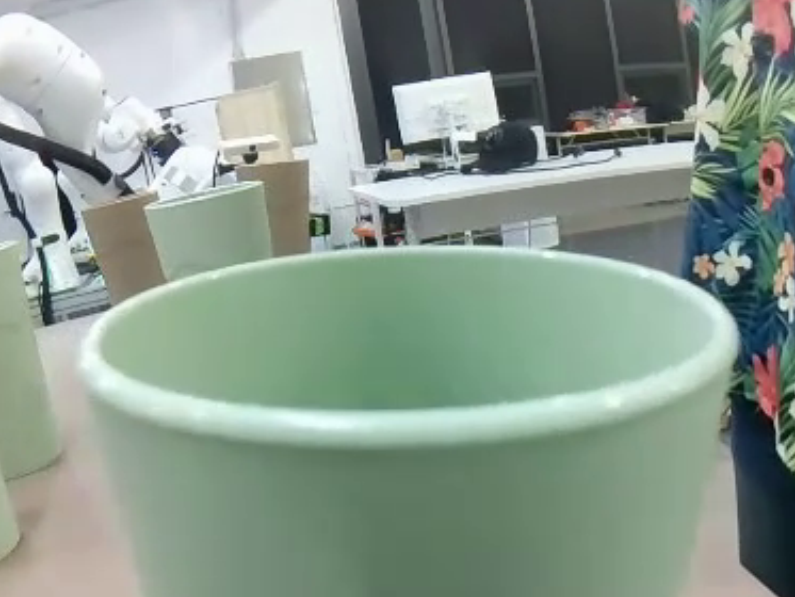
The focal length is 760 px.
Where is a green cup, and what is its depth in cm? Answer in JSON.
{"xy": [207, 231], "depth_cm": 49.4}
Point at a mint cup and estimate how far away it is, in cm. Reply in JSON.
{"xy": [408, 476], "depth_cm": 5.6}
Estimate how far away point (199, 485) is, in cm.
6.2
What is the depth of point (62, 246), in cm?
230.9
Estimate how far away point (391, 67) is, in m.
5.91
